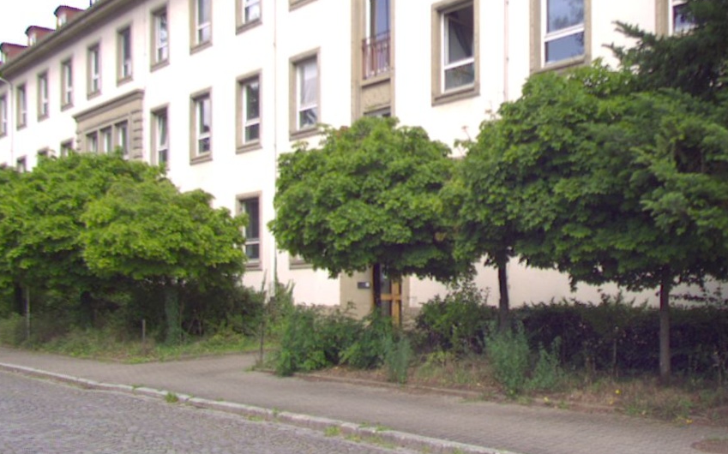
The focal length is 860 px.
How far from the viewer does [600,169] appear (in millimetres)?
9407

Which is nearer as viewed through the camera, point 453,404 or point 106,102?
point 453,404

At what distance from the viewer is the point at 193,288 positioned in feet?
76.8

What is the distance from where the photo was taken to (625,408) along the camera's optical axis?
9620 millimetres

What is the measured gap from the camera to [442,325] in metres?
14.5

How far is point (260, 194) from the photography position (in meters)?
25.1

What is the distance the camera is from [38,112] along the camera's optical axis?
40.9 meters

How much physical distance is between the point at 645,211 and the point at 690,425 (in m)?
2.36

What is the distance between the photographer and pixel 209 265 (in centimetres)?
2006

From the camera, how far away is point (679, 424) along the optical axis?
876 centimetres

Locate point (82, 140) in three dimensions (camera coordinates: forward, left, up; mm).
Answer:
(35800, 11130, 3315)

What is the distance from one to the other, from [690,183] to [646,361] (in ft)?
20.6

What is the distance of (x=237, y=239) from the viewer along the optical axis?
21073mm

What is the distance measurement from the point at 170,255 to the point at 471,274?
7.32 meters

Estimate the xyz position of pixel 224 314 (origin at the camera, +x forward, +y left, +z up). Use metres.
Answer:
(22.85, 3.62, -2.27)

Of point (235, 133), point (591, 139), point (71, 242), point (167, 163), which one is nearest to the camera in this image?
point (591, 139)

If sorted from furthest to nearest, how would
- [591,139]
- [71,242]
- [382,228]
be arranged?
[71,242] > [382,228] > [591,139]

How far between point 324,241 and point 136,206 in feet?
22.7

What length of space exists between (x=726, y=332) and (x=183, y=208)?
1285 centimetres

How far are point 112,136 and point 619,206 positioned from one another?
89.7 feet

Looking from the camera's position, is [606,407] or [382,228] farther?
[382,228]

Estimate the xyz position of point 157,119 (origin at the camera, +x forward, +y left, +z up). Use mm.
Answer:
(31208, 7175, 3636)

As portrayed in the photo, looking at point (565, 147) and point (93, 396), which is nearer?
point (565, 147)
